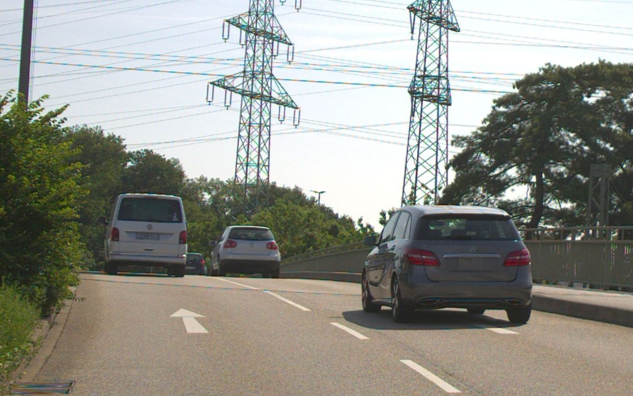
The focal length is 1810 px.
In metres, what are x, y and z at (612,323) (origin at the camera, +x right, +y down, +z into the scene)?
(3.87, 1.63, 23.56)

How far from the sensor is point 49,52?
32276 mm

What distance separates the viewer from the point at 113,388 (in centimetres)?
1497

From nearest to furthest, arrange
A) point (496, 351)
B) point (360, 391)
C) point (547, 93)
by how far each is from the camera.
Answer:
point (360, 391) → point (496, 351) → point (547, 93)

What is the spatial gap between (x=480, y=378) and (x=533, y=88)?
49.9 m

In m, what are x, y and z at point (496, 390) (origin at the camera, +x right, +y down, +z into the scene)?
(1.48, 1.56, 14.76)

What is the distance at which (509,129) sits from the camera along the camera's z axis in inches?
2561

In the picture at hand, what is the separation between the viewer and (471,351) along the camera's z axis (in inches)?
732

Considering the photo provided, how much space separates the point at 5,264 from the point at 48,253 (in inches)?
22.8

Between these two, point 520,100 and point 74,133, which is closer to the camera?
point 74,133

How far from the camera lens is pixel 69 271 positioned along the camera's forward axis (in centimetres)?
2201

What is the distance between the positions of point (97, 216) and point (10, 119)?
181cm

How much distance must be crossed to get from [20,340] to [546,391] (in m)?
4.24

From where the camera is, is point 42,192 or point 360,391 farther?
point 42,192

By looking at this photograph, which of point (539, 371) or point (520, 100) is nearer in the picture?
point (539, 371)

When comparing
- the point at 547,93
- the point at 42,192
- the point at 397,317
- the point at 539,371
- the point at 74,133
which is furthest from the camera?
the point at 547,93

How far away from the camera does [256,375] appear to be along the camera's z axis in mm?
16020

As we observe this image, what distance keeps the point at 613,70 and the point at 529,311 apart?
136 ft

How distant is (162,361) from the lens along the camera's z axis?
17283 millimetres

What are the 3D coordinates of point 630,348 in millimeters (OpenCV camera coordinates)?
(3341, 1585, 19107)

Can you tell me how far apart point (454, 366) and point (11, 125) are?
7421 millimetres

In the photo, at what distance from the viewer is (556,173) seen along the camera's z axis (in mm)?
64304

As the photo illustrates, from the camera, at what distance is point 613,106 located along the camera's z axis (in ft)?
214
